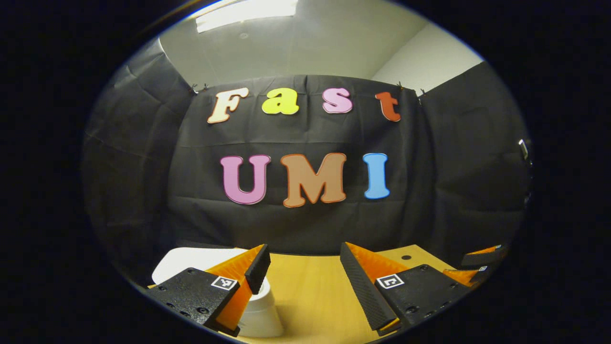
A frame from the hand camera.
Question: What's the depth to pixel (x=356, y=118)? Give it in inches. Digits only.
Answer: 30.3

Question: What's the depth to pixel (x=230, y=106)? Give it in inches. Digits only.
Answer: 32.1

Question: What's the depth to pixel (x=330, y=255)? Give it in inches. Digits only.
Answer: 28.7

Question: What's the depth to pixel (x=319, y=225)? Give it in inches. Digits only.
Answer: 29.4

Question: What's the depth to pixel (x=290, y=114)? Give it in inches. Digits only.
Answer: 31.9

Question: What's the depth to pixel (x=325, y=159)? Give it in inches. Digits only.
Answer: 29.9

